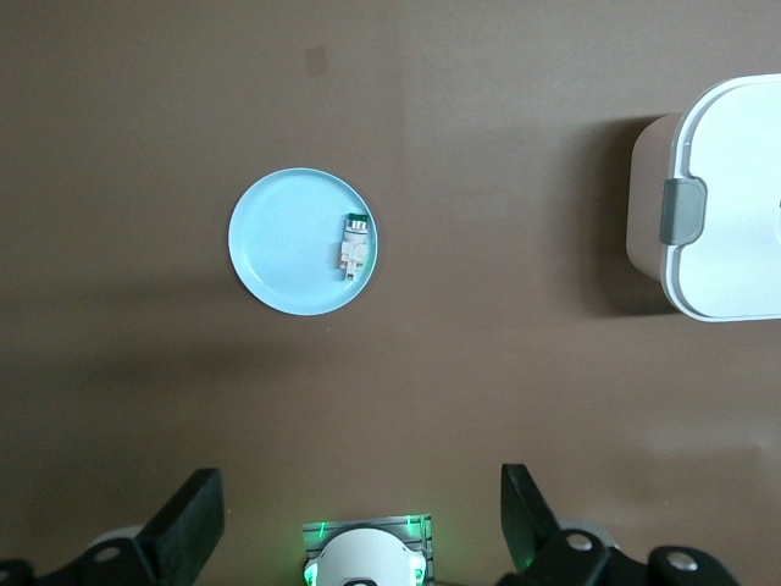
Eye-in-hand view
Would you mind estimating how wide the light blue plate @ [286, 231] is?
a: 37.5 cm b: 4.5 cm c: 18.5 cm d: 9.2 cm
c
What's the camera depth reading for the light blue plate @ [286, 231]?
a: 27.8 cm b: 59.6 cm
b
